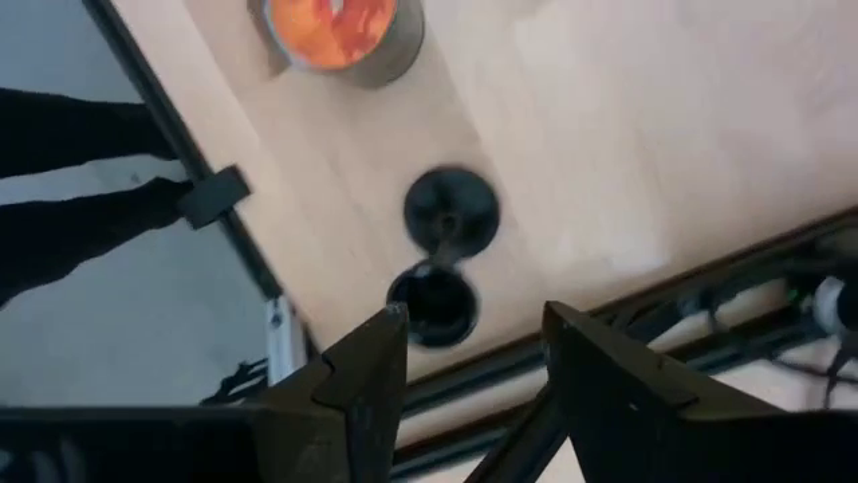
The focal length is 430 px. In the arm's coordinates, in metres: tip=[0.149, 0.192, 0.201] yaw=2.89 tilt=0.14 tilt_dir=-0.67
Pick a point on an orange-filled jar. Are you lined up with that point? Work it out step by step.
Orange-filled jar: pixel (353, 39)
Going straight down, the gripper lands at: (484, 180)
Offset right in the picture: about -0.067 m
Offset up in the picture: about 0.083 m
Picture right, in the arm's axes = (cos(yaw), sin(yaw)) = (cos(2.89), sin(2.89)) = (-0.969, 0.249)
Picture up, in the arm's axes = (-sin(yaw), cos(yaw)) = (-0.249, -0.969)
Move = offset right * picture right + offset up * picture up = -0.067 * (-0.969, 0.249) + 0.083 * (-0.249, -0.969) = (0.044, -0.097) m
Goal = tip + move = (0.149, 0.192) + (0.044, -0.097) = (0.193, 0.095) m
Length of the move = sqrt(0.044^2 + (-0.097)^2) = 0.107 m
Lined up (within 0.02 m)? 0.107 >= 0.02, so no
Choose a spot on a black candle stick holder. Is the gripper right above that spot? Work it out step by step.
Black candle stick holder: pixel (451, 213)
Going straight down, the gripper lands at: (484, 180)
Offset right in the picture: about -0.023 m
Offset up in the picture: about -0.023 m
Picture right, in the arm's axes = (cos(yaw), sin(yaw)) = (cos(2.89), sin(2.89)) = (-0.969, 0.249)
Picture up, in the arm's axes = (-sin(yaw), cos(yaw)) = (-0.249, -0.969)
Move = offset right * picture right + offset up * picture up = -0.023 * (-0.969, 0.249) + (-0.023) * (-0.249, -0.969) = (0.028, 0.017) m
Goal = tip + move = (0.149, 0.192) + (0.028, 0.017) = (0.177, 0.209) m
Length of the move = sqrt(0.028^2 + 0.017^2) = 0.033 m
Lined up (within 0.02 m)? 0.033 >= 0.02, so no
